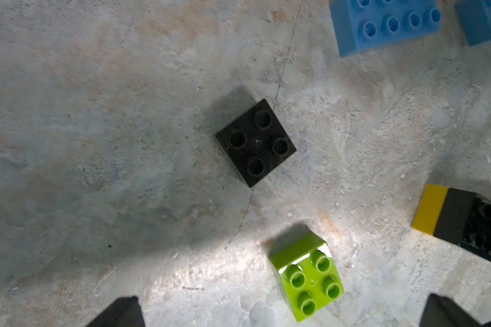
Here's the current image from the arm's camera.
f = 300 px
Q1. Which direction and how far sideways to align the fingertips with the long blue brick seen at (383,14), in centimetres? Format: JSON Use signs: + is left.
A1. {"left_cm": -6.1}

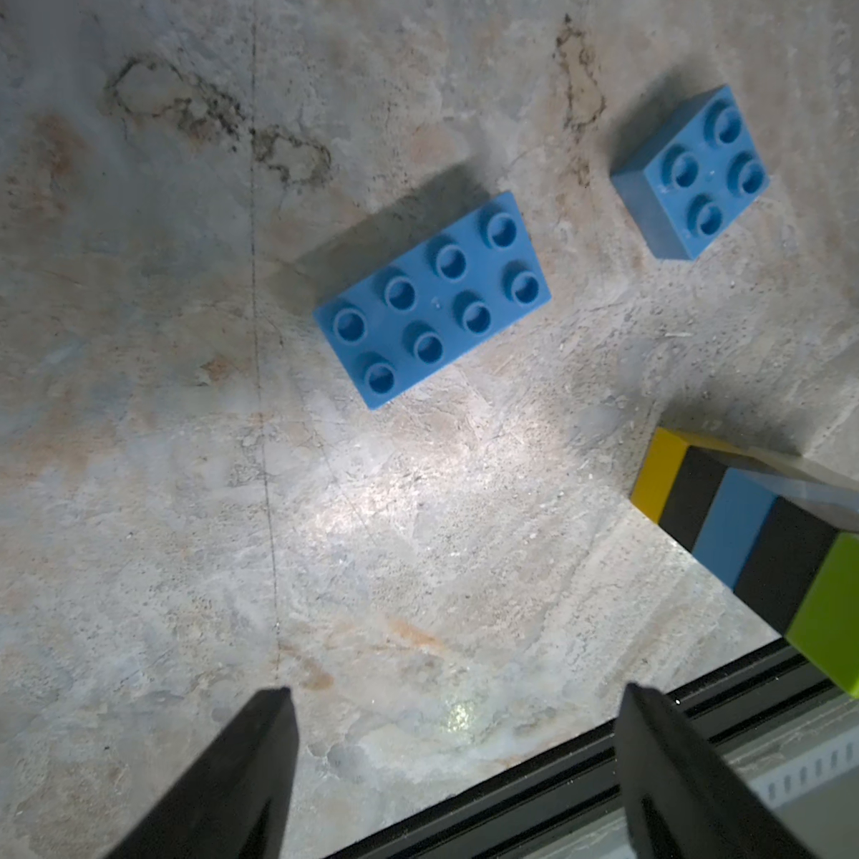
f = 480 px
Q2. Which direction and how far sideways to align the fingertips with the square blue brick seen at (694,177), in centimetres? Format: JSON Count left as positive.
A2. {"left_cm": -6.9}

